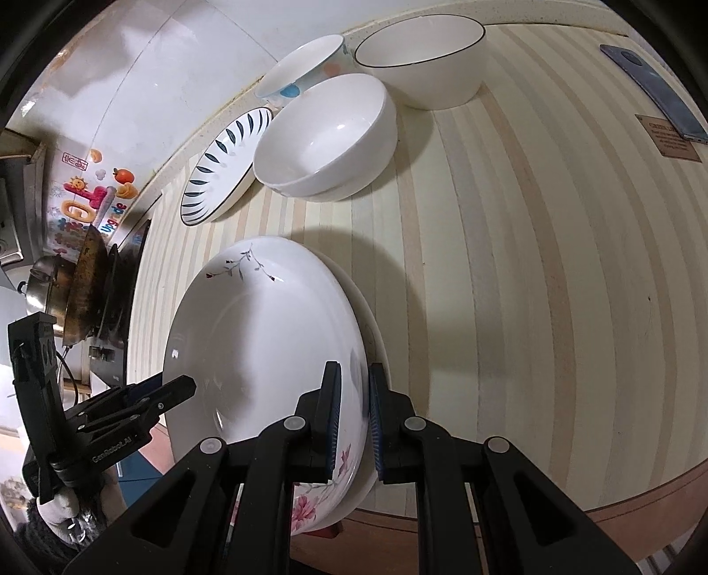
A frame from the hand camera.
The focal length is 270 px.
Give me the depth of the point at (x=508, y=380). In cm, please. 12.6 centimeters
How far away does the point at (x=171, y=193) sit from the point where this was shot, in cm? 43.7 centimeters
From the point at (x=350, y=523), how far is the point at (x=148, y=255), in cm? 55.9 centimeters
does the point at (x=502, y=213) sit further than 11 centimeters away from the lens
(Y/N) Y
